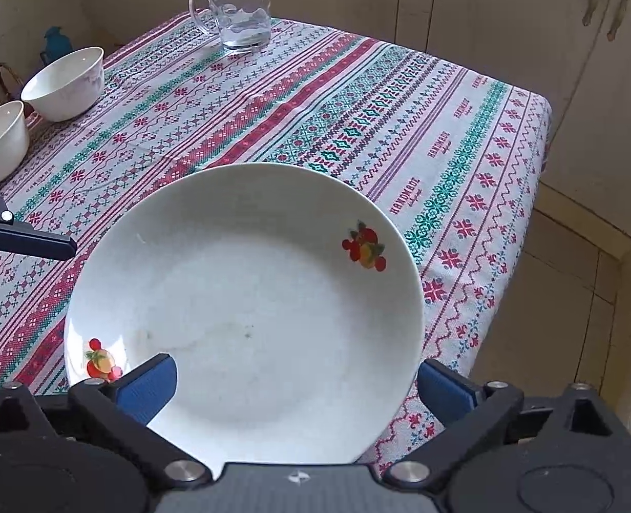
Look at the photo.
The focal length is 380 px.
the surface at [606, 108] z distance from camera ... 0.641 meters.
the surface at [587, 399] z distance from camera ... 0.073 meters.
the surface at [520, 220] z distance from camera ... 0.259 meters.
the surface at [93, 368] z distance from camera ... 0.167 meters.
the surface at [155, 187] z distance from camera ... 0.282 meters.
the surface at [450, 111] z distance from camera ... 0.329 meters.
